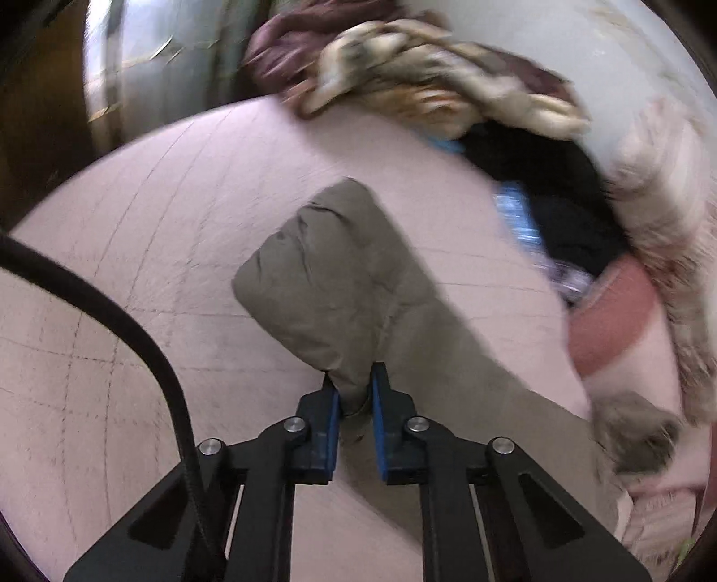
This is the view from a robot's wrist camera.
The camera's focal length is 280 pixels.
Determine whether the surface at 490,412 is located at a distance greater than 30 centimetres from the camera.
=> no
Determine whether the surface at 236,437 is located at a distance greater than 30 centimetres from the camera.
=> no
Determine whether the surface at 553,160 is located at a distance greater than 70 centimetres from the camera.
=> no
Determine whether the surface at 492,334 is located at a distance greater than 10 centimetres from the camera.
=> yes
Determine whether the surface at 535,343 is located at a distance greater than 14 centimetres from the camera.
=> yes
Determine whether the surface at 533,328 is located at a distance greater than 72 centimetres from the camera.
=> no
